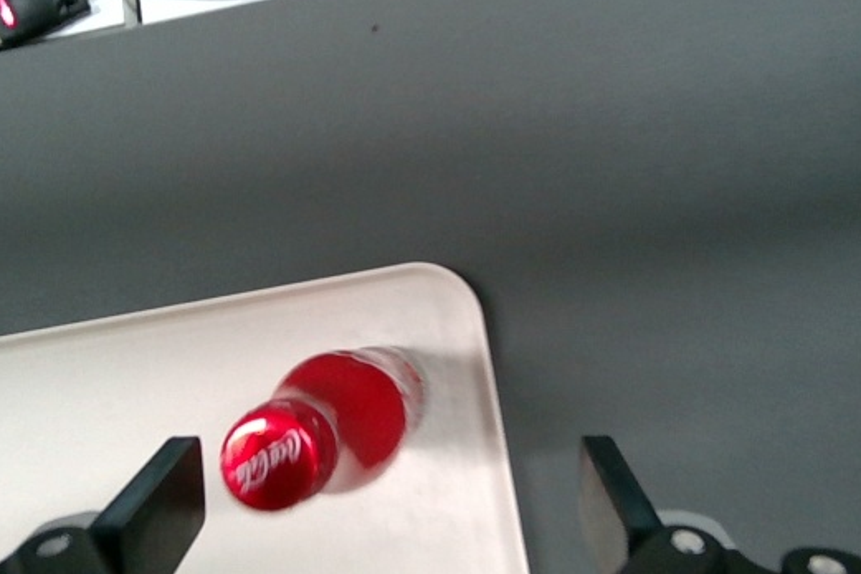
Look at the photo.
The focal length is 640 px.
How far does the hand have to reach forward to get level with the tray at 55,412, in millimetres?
Roughly 182 millimetres.

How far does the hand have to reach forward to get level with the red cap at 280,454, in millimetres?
Roughly 7 millimetres.

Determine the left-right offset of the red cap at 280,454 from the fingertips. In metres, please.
Left by 0.027 metres.

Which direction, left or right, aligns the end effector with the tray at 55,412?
Left.

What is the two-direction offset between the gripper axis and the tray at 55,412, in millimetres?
Left by 193 millimetres, down by 70 millimetres.

